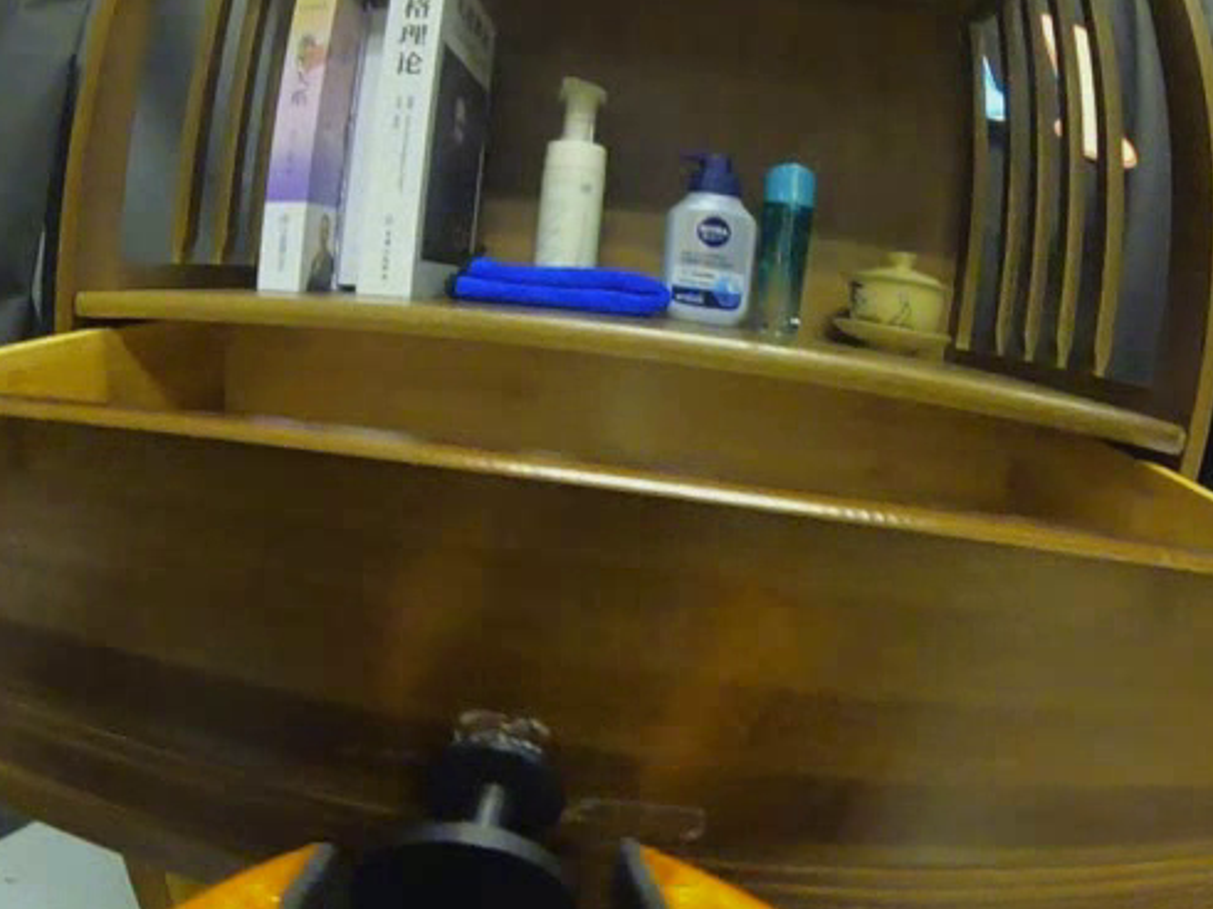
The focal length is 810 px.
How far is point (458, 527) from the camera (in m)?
0.137
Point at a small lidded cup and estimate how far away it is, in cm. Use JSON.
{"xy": [895, 297], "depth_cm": 50.3}
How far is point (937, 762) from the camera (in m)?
0.137
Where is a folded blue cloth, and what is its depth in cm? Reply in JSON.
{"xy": [559, 285], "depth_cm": 48.6}
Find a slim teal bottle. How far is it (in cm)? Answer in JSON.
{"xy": [786, 243], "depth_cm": 51.0}
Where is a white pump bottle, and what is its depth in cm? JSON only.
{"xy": [574, 174], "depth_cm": 51.7}
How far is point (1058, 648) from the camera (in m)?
0.124
